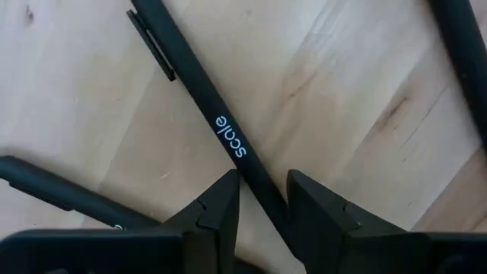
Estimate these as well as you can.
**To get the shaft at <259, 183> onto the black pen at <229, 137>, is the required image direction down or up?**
Up.

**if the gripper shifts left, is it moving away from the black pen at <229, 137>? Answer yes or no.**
No.

